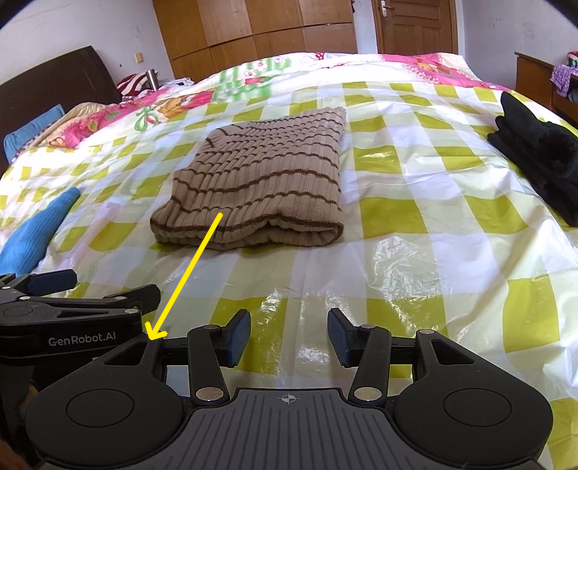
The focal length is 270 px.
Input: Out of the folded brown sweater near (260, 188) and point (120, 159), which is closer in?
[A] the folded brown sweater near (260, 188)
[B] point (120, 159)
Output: A
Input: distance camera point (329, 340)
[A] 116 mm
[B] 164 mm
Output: B
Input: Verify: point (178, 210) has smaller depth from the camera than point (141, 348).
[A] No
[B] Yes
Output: A
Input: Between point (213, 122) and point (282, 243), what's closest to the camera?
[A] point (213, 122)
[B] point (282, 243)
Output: B
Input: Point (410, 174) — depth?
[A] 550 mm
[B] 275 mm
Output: B
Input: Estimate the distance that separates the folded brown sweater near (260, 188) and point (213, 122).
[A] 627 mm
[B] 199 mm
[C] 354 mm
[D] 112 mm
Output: C
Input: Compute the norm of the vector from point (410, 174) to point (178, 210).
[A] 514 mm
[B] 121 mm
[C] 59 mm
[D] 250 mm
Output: D
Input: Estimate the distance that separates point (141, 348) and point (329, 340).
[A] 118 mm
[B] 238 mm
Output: A
